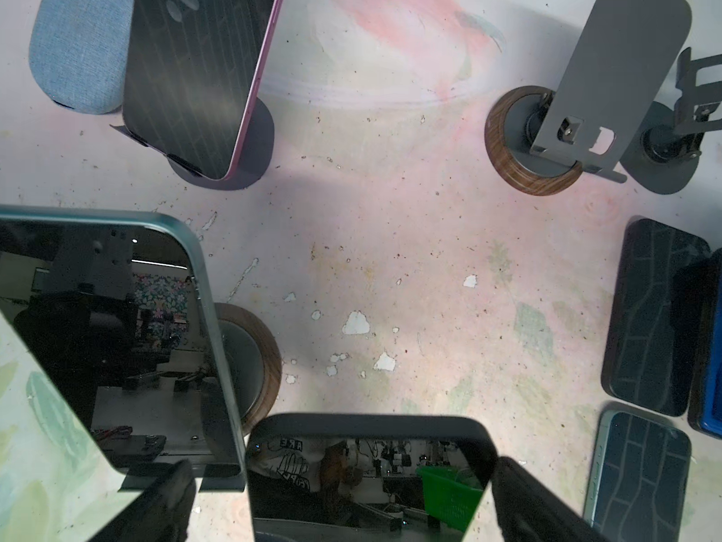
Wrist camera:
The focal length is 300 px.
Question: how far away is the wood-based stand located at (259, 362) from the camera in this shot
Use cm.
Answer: 20.6

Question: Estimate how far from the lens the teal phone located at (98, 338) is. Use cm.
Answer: 10.4

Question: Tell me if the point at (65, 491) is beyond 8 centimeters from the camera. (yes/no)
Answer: yes

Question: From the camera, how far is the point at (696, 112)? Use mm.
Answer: 243

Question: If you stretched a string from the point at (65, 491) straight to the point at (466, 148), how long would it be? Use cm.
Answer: 38.6

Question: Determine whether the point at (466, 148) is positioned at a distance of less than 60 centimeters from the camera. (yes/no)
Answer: yes

